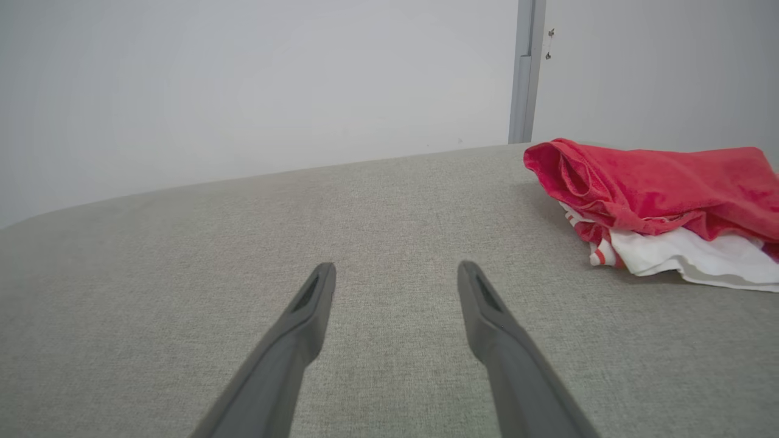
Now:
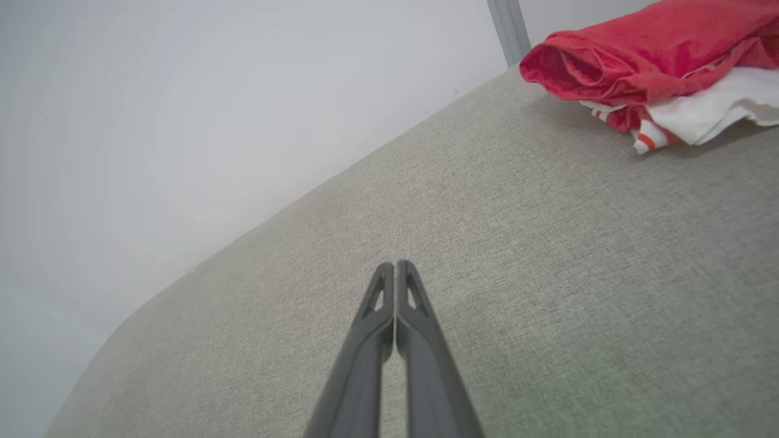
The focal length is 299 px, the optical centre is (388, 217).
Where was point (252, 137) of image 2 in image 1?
[251, 94]
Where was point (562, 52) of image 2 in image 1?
[562, 157]
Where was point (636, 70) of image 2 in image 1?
[613, 199]
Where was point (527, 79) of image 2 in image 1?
[526, 165]
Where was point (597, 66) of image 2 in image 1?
[586, 182]
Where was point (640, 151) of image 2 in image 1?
[593, 262]
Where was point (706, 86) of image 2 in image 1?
[657, 233]
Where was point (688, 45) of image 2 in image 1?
[655, 195]
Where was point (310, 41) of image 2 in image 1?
[348, 36]
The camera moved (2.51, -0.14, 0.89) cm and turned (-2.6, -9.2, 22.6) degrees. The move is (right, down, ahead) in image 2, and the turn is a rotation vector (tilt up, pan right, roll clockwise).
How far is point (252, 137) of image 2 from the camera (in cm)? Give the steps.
Same point in image 1: (251, 94)
Lens distortion: small
Without the rotation = (251, 94) rotated by (2.6, 9.2, -22.6) degrees = (267, 137)
Parallax in x = 267 − 252 = 15 px
Pixels from centre = 267 − 388 = -121 px
Depth = (focal length × move right − pixels from centre × move ahead) ÷ parallax = (299 × 2.51 − (-121) × 0.89) ÷ 15 = (750.49 − (-107.69)) ÷ 15 = 858.18 ÷ 15 = 57.2 cm
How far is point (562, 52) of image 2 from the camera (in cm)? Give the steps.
Same point in image 1: (562, 157)
Lens distortion: small
Without the rotation = (562, 157) rotated by (2.6, 9.2, -22.6) degrees = (590, 55)
Parallax in x = 590 − 562 = 28 px
Pixels from centre = 590 − 388 = 202 px
Depth = (focal length × move right − pixels from centre × move ahead) ÷ parallax = (299 × 2.51 − 202 × 0.89) ÷ 28 = (750.49 − 179.78) ÷ 28 = 570.71 ÷ 28 = 20.4 cm
